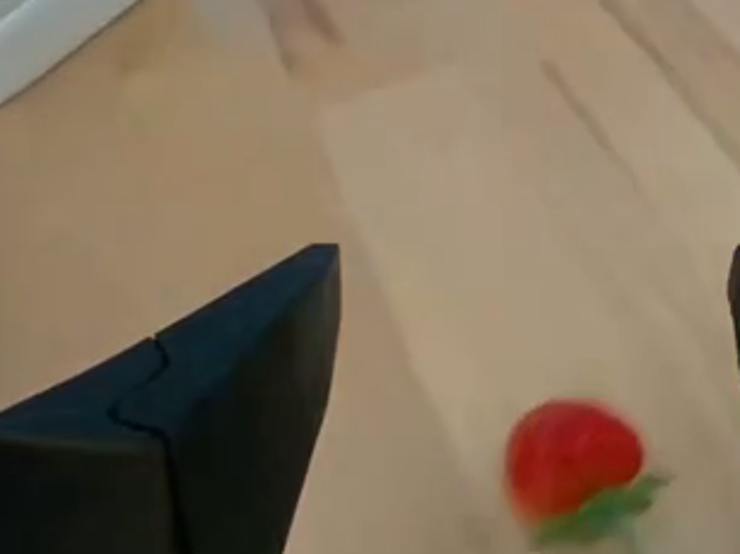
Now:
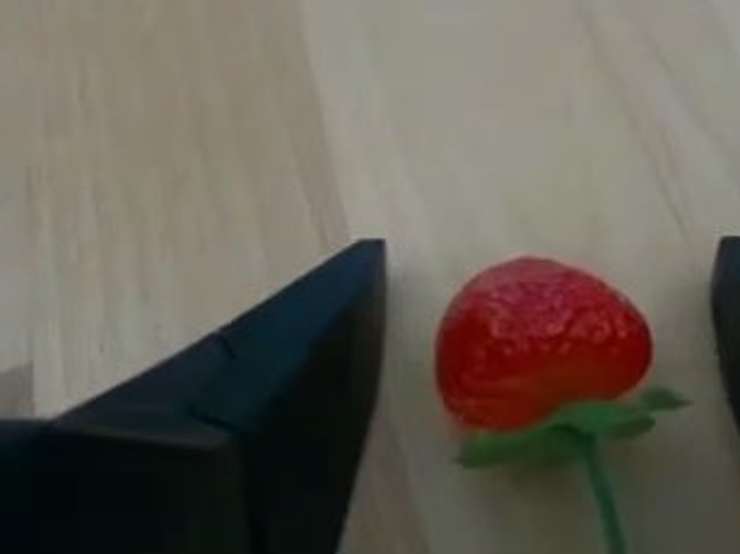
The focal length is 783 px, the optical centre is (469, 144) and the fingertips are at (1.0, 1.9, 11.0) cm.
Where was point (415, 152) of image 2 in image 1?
[460, 327]
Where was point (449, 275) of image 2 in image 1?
[500, 418]
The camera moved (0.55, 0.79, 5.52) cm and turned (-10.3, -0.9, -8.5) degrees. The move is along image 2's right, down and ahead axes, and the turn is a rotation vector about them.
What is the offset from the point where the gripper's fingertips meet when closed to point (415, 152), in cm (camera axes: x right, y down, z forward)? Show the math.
Match in image 1: (460, 327)
Lens distortion: small
Without the rotation = (460, 327) rotated by (10.3, 0.9, 8.5) degrees = (456, 181)
Shift in x = 456 - 415 = 41 px
Pixels from centre = 456 - 469 = -13 px
Depth = (focal length * move right - pixels from centre * move ahead) / shift = (783 * 0.55 - (-13) * 5.52) / 41 = (430.65 - (-71.76)) / 41 = 502.41 / 41 = 12.3 cm
Right of the camera = (x - centre x) * depth / focal length = (415 - 469) * 12.3 / 783 = -0.8 cm
Down from the camera = (y - centre y) * depth / focal length = (152 - 144) * 12.3 / 783 = 0.1 cm
Offset = (right, down, depth) - fingertips = (-0.8, 0.1, 12.3) - (1.0, 1.9, 11.0) = (-1.8, -1.8, 1.3) cm
Between the fingers? no
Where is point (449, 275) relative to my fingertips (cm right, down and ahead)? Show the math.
Match in image 1: (500, 418)
Lens distortion: small
Without the rotation = (500, 418) rotated by (10.3, 0.9, 8.5) degrees = (482, 271)
Shift in x = 482 - 449 = 33 px
Pixels from centre = 482 - 469 = 13 px
Depth = (focal length * move right - pixels from centre * move ahead) / shift = (783 * 0.55 - 13 * 5.52) / 33 = (430.65 - 71.76) / 33 = 358.89 / 33 = 10.9 cm
Right of the camera = (x - centre x) * depth / focal length = (449 - 469) * 10.9 / 783 = -0.3 cm
Down from the camera = (y - centre y) * depth / focal length = (275 - 144) * 10.9 / 783 = 1.8 cm
Offset = (right, down, depth) - fingertips = (-0.3, 1.8, 10.9) - (1.0, 1.9, 11.0) = (-1.3, -0.1, -0.1) cm
Between the fingers? yes
